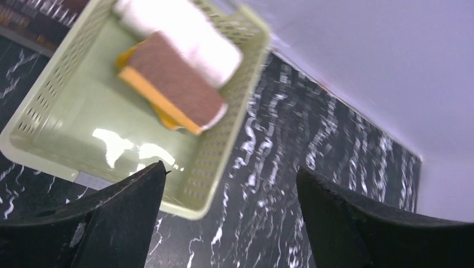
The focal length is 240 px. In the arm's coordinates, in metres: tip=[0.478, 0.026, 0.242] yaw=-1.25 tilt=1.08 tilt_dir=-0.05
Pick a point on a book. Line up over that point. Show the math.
Book: pixel (37, 20)
Spot straight below the gripper: (142, 162)
Gap right in the picture ≈ -0.125 m
Gap up in the picture ≈ 0.161 m
Picture right, in the arm's axes = (cos(yaw), sin(yaw)) = (cos(-1.25), sin(-1.25)) = (0.315, -0.949)
Picture up, in the arm's axes = (-sin(yaw), cos(yaw)) = (0.949, 0.315)
Move = gap right × picture right + gap up × picture up = -0.125 × (0.315, -0.949) + 0.161 × (0.949, 0.315) = (0.113, 0.169) m
New position = tip + move = (0.478, 0.026) + (0.113, 0.169) = (0.591, 0.195) m
Length of the move = √(0.113² + 0.169²) = 0.203 m
Lined up before the move (within 0.02 m)? 0.203 ≥ 0.02, so no
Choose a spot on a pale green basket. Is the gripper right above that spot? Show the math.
Pale green basket: pixel (84, 128)
Spot straight below the gripper: (142, 162)
Gap right in the picture ≈ -0.072 m
Gap up in the picture ≈ 0.042 m
Picture right, in the arm's axes = (cos(yaw), sin(yaw)) = (cos(-1.25), sin(-1.25)) = (0.315, -0.949)
Picture up, in the arm's axes = (-sin(yaw), cos(yaw)) = (0.949, 0.315)
Move = gap right × picture right + gap up × picture up = -0.072 × (0.315, -0.949) + 0.042 × (0.949, 0.315) = (0.017, 0.082) m
New position = tip + move = (0.478, 0.026) + (0.017, 0.082) = (0.495, 0.108) m
Length of the move = √(0.017² + 0.082²) = 0.084 m
Lined up (within 0.02 m)? 0.084 ≥ 0.02, so no
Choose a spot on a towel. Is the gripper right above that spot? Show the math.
Towel: pixel (157, 72)
Spot straight below the gripper: (142, 162)
Gap right in the picture ≈ -0.004 m
Gap up in the picture ≈ 0.105 m
Picture right, in the arm's axes = (cos(yaw), sin(yaw)) = (cos(-1.25), sin(-1.25)) = (0.315, -0.949)
Picture up, in the arm's axes = (-sin(yaw), cos(yaw)) = (0.949, 0.315)
Move = gap right × picture right + gap up × picture up = -0.004 × (0.315, -0.949) + 0.105 × (0.949, 0.315) = (0.098, 0.037) m
New position = tip + move = (0.478, 0.026) + (0.098, 0.037) = (0.576, 0.063) m
Length of the move = √(0.098² + 0.037²) = 0.105 m
Lined up (within 0.02 m)? 0.105 ≥ 0.02, so no
